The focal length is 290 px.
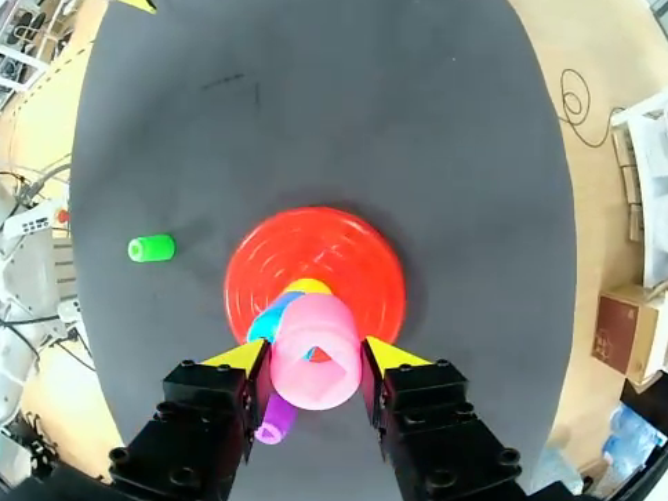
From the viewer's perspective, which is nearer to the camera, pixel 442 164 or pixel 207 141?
pixel 442 164

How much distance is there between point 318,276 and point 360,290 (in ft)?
0.13

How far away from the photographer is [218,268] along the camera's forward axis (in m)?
0.29

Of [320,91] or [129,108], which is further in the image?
[129,108]

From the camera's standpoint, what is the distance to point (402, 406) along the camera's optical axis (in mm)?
74

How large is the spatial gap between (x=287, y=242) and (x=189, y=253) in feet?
0.41

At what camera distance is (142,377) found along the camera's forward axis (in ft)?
1.08

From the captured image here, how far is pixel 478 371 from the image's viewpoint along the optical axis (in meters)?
0.27

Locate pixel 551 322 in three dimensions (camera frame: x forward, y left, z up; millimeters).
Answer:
(248, -238, -82)

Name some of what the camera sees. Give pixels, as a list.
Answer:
- pink cylinder (312, 351)

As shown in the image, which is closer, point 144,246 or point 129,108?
point 144,246

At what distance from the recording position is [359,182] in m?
0.27

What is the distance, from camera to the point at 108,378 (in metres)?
0.35

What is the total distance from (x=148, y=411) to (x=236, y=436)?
42.7cm

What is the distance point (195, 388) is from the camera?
72mm

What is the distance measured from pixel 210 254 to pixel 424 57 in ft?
1.02

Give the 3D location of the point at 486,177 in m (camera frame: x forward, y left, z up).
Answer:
(0.248, -0.148, 0.069)

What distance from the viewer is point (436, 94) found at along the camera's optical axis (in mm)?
247
